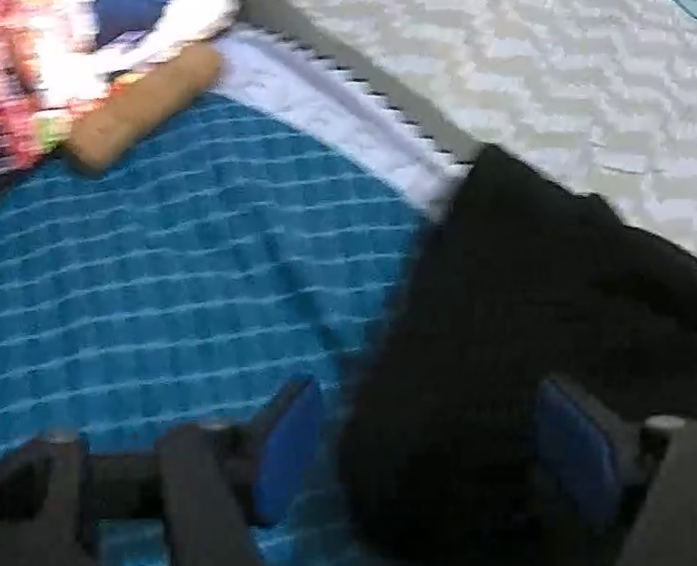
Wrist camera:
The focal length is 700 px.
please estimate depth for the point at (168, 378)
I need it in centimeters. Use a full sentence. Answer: The point at (168, 378) lies at roughly 21.4 centimeters from the camera.
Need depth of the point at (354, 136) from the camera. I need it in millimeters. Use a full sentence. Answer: The camera is separated from the point at (354, 136) by 286 millimeters.
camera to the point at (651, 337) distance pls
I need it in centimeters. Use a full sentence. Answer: Measured from the camera, the point at (651, 337) is 24.2 centimeters away.
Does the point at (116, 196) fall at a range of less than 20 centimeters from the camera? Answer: no
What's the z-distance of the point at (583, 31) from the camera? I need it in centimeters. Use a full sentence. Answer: The point at (583, 31) sits 38.2 centimeters from the camera.
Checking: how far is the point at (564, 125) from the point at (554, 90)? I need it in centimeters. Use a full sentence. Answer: The point at (564, 125) and the point at (554, 90) are 2.4 centimeters apart.
